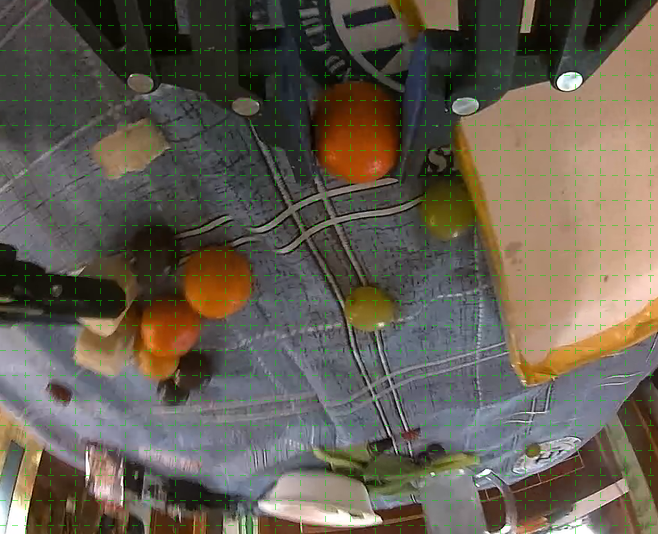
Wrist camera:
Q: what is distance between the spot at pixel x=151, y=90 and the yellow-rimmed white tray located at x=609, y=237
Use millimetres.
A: 244
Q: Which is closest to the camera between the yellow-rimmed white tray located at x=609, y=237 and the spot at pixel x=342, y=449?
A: yellow-rimmed white tray located at x=609, y=237
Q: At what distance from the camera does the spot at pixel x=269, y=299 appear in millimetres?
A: 192
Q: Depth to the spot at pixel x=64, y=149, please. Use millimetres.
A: 130
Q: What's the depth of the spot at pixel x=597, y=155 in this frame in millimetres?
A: 137
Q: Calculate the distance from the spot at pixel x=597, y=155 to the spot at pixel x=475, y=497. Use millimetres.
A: 428
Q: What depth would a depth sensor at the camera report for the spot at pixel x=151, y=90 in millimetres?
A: 70
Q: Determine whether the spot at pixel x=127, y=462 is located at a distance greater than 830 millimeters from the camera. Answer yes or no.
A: no
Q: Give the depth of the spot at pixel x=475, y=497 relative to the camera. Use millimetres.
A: 359
